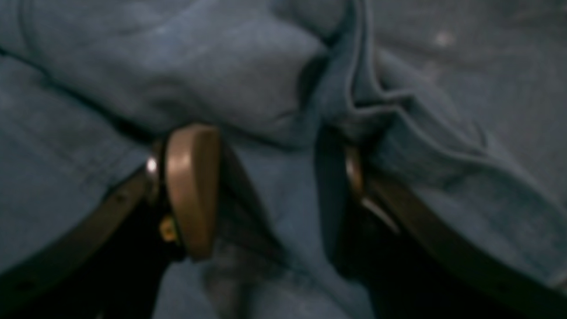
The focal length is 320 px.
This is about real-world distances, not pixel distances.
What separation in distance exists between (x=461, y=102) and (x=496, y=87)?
12 millimetres

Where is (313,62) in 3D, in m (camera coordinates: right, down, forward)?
(0.009, -0.030, 0.102)

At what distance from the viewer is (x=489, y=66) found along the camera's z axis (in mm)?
106

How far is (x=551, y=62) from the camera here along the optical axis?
0.343 ft

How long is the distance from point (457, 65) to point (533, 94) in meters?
0.025

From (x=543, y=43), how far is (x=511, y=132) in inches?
1.11

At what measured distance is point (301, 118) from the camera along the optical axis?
0.350 feet

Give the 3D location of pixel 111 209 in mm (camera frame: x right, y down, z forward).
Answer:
(-41, 12, 73)

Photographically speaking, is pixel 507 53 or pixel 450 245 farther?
pixel 507 53

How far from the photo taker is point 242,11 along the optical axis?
102mm

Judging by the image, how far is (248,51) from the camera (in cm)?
9.7

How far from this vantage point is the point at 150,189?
0.269 feet

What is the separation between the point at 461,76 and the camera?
0.352 ft

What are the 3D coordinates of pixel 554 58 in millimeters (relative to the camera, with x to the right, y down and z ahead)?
(83, -31, 104)

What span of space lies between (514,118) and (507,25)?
0.094 ft

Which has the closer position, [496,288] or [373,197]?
[496,288]

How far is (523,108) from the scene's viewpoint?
0.349ft

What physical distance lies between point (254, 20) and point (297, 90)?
0.025m

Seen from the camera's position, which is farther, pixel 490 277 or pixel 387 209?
pixel 387 209

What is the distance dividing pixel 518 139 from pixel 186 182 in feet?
0.340

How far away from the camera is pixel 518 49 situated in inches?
4.13
